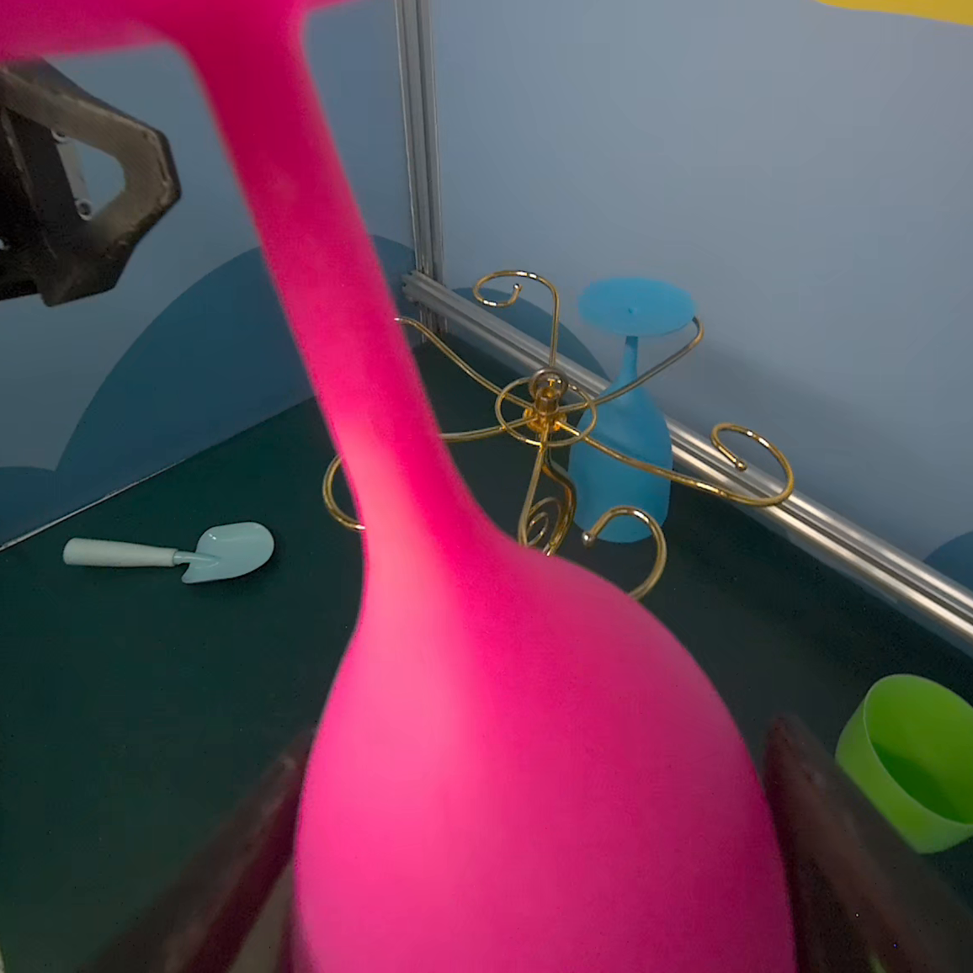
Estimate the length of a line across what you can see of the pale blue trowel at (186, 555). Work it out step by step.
Real span ≈ 19.2 cm
Endpoints: (85, 565), (274, 547)
Span in the image = √((274 - 85)² + (565 - 547)²) = 190 px
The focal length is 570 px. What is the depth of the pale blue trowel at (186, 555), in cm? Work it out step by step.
Distance from the camera = focal length · real span / span in the image = 570 · 19.2 / 190 = 57.6 cm
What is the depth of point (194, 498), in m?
0.691
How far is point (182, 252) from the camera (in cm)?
69.0
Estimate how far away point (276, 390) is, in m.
0.844
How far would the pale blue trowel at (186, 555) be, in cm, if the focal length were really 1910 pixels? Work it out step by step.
Distance from the camera = focal length · real span / span in the image = 1910 · 19.2 / 190 = 193.0 cm
